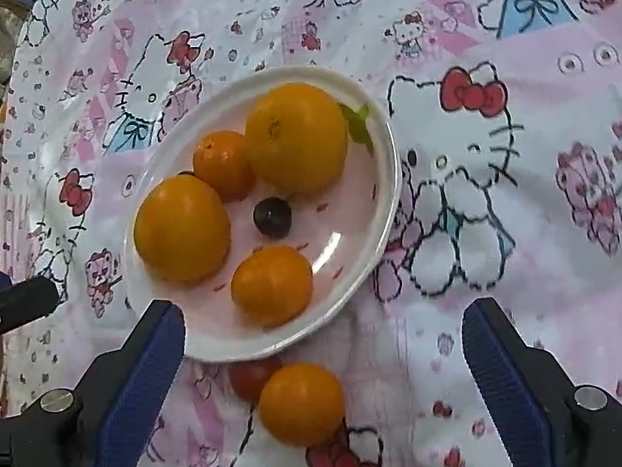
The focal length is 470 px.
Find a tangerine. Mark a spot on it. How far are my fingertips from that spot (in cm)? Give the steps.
Where the fingertips would meet: pixel (327, 315), depth ≈ 12.9 cm
Tangerine: pixel (297, 138), depth ≈ 25.1 cm
Ahead = object depth - fingertip depth = 25.1 - 12.9 = 12.2 cm
Right of the fingertips ≈ -1.5 cm
Down from the fingertips ≈ -6.2 cm
Total distance = √(ahead² + right² + down²) = √(12.2² + (-1.5)² + (-6.2)²) = 13.8 cm
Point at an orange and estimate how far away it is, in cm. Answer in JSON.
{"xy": [180, 230], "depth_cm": 25.8}
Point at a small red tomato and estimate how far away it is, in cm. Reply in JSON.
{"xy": [247, 377], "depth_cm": 22.5}
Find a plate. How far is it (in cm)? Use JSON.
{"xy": [339, 226], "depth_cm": 26.5}
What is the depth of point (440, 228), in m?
0.227
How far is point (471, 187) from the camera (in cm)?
22.4
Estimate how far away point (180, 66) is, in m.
0.391
